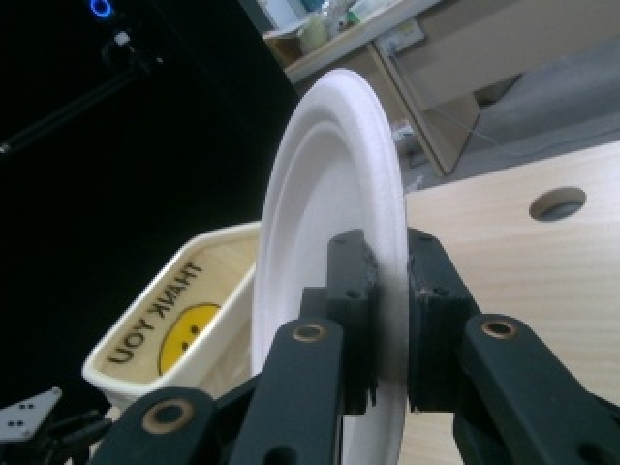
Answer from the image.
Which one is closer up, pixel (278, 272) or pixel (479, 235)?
Comparing pixel (278, 272) and pixel (479, 235), the smaller distance from the camera belongs to pixel (278, 272).

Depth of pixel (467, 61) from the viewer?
The distance from the camera to pixel (467, 61) comes out to 1.54 meters.

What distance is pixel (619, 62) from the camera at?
Pixel (619, 62) lies at roughly 1.75 meters from the camera.

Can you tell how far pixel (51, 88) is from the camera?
Seen from the camera, pixel (51, 88) lies at a depth of 1.25 meters.

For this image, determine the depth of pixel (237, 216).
In camera coordinates, pixel (237, 216) has a depth of 1.64 meters.

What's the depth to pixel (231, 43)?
Looking through the camera, pixel (231, 43) is about 1.53 meters away.

